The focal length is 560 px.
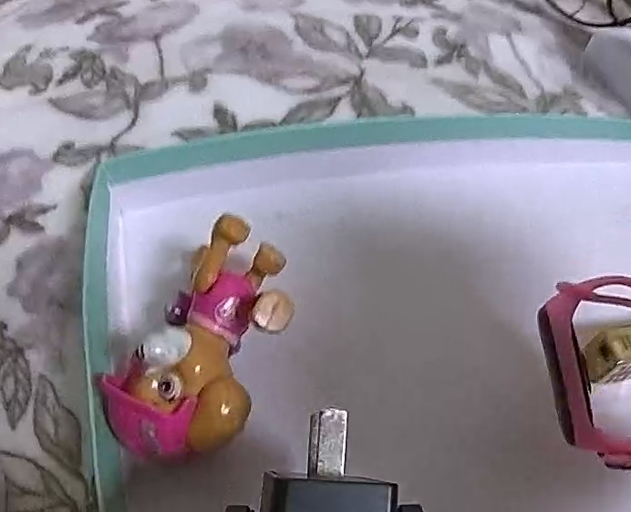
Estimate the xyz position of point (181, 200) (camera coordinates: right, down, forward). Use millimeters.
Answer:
(-56, -25, 232)

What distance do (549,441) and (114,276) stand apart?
174 mm

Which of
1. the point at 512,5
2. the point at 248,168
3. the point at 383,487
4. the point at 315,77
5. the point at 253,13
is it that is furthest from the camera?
the point at 512,5

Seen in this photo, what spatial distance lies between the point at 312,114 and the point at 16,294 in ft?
0.53

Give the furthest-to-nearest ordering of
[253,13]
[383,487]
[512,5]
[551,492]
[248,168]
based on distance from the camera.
[512,5], [253,13], [248,168], [551,492], [383,487]

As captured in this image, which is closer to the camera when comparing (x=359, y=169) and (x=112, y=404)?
(x=112, y=404)

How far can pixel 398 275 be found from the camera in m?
0.22

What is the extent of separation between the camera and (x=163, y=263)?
0.705 feet

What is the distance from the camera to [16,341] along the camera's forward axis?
7.67 inches

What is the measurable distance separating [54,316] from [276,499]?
0.464ft

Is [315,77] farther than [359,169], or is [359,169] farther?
[315,77]

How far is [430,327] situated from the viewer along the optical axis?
20.5 cm

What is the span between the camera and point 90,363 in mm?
160

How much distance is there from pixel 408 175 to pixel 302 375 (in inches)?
4.29

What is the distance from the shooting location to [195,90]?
282 mm

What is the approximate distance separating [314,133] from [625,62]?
0.748ft

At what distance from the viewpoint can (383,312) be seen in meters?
0.21

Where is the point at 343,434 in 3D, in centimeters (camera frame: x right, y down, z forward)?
(0.6, 3.9, 11.8)

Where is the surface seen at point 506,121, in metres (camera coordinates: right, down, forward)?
(0.086, -0.065, 0.245)

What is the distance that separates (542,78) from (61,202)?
0.28m

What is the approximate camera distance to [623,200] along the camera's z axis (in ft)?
0.85

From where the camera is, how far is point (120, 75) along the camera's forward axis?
0.955 ft

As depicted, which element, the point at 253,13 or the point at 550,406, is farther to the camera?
the point at 253,13
